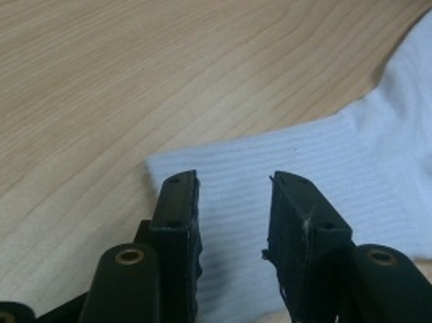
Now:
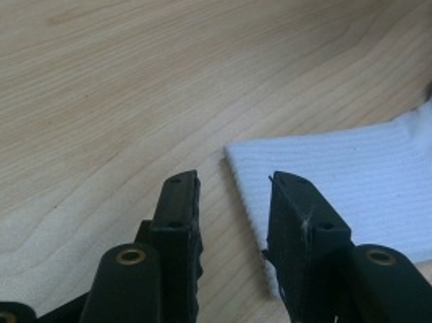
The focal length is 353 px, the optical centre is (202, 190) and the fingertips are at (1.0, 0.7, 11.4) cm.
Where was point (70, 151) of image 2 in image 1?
out of view
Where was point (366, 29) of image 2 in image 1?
[308, 10]
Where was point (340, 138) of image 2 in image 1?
[279, 138]
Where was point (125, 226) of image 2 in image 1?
[46, 253]
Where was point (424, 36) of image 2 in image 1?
[371, 14]
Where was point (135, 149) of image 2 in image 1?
[43, 170]
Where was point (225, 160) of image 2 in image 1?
[147, 176]
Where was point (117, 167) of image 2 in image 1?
[22, 193]
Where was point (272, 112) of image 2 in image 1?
[203, 113]
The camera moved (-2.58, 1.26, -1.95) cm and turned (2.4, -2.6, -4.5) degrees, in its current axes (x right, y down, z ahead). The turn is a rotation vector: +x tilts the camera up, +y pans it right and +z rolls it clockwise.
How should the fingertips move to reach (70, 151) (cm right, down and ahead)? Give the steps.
Same point in image 1: out of view, so can't triangulate
Depth by eye ≈ 16.0 cm
Right of the camera = (x − centre x) × depth ÷ focal length = (70 − 202) × 16.0 ÷ 353 = -6.0 cm
Down from the camera = (y − centre y) × depth ÷ focal length = (151 − 190) × 16.0 ÷ 353 = -1.8 cm
Offset = (right, down, depth) − fingertips = (-6.0, -1.8, 16.0) − (1.0, 0.7, 11.4) = (-7.0, -2.5, 4.6) cm
If I closed now, would that point be between the fingertips? no
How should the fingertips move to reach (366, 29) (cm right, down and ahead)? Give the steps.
Same point in image 1: (308, 10)
Lens distortion: small
With the camera's turn undone = (308, 10) rotated by (-2.4, 2.6, 4.5) degrees = (337, 35)
Disparity in x = 337 − 366 = -29 px
Pixels from centre = 337 − 202 = 135 px
Depth = (focal length × move right − pixels from centre × move ahead) ÷ disparity = (353 × (-2.58) − 135 × (-1.95)) ÷ (-29) = (-910.74 − (-263.25)) ÷ (-29) = -647.49 ÷ (-29) = 22.3 cm
Right of the camera ≈ 10.5 cm
Down from the camera ≈ -10.3 cm
Offset = (right, down, depth) − fingertips = (10.5, -10.3, 22.3) − (1.0, 0.7, 11.4) = (9.5, -11.0, 10.9) cm
If I closed now, would that point be between the fingertips? no
